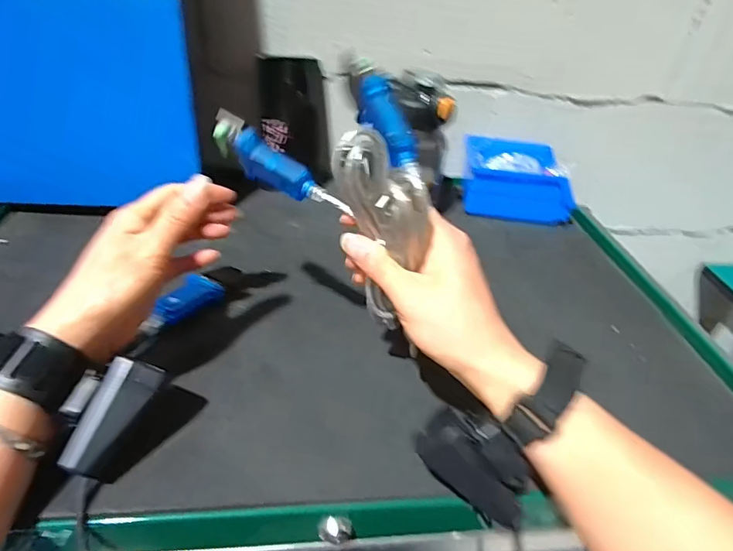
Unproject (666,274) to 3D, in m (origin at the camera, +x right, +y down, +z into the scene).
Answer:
(0.522, -0.002, 0.825)

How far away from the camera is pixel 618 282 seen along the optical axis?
504 millimetres

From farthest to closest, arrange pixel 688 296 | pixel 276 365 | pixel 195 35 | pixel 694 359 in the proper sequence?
1. pixel 688 296
2. pixel 195 35
3. pixel 694 359
4. pixel 276 365

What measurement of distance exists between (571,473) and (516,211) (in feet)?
1.301

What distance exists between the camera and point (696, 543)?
0.245 m

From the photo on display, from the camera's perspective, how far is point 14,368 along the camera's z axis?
257 millimetres

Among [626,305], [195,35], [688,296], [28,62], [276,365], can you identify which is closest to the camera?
[276,365]

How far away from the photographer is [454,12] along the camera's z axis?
56.5 cm

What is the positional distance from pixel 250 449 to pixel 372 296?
135 mm

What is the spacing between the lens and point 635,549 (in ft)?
0.836

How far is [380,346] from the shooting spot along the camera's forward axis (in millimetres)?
413

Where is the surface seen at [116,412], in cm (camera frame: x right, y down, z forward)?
(-14.9, 8.2, 28.2)

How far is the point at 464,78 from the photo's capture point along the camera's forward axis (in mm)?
607

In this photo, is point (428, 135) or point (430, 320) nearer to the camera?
point (430, 320)

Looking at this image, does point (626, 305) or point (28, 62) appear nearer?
point (626, 305)

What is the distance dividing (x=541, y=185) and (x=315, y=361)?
371 millimetres

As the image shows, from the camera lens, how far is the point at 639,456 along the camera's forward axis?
262 mm

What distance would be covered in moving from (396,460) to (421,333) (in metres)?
0.105

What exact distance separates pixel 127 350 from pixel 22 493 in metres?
0.129

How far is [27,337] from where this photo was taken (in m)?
0.263

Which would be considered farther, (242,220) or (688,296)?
(688,296)

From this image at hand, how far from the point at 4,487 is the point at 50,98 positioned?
1028 mm

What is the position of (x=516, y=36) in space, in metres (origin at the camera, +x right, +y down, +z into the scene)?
(0.183, -0.292, 0.579)
